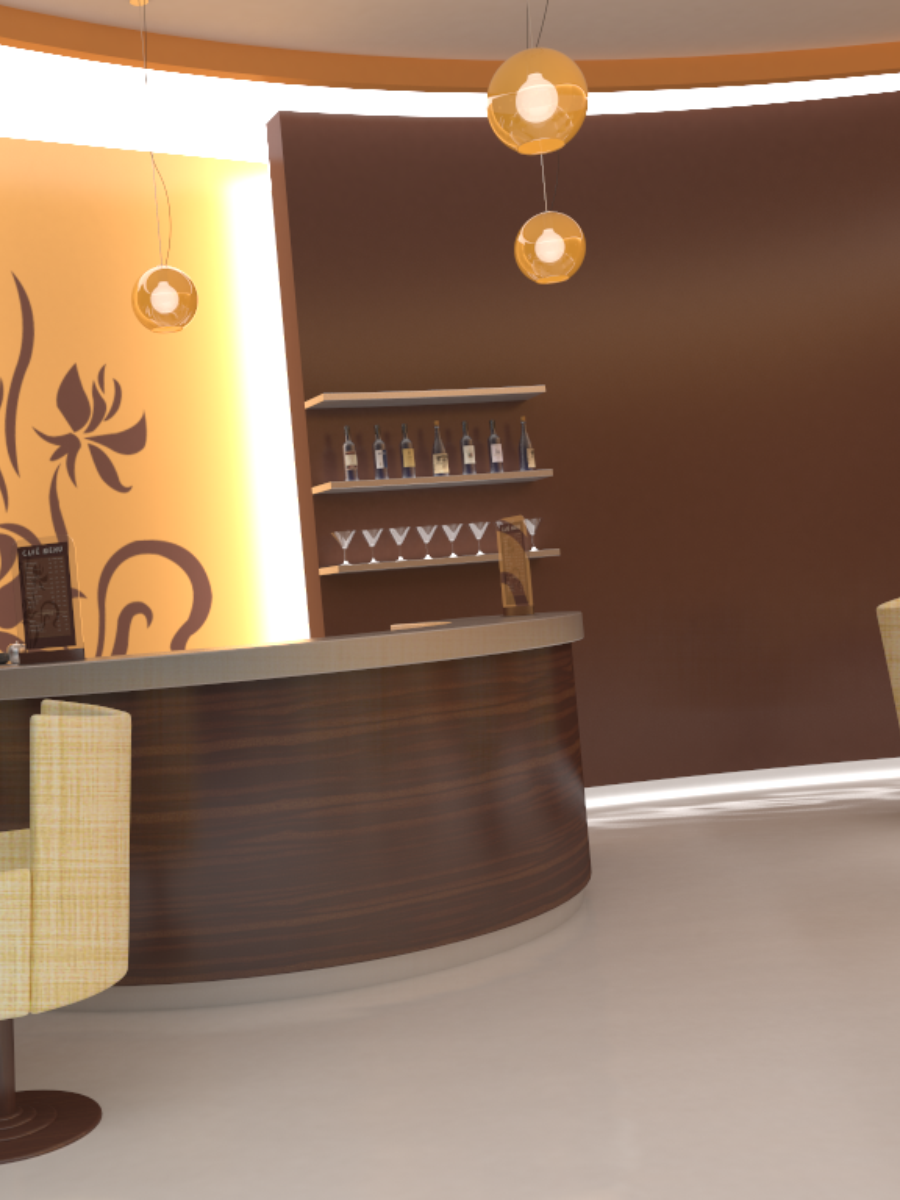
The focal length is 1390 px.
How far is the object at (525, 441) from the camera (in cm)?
743.4
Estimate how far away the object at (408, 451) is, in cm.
724.1
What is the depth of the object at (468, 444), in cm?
734.6
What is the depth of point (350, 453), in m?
7.08
